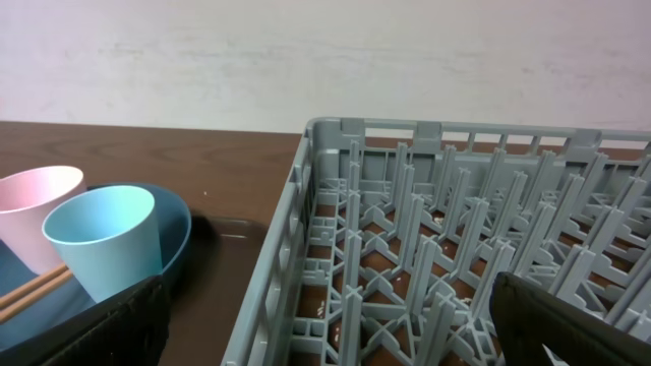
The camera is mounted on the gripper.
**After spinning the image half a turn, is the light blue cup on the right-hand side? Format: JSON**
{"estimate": "yes"}

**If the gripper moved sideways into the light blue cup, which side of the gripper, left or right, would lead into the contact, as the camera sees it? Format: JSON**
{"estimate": "left"}

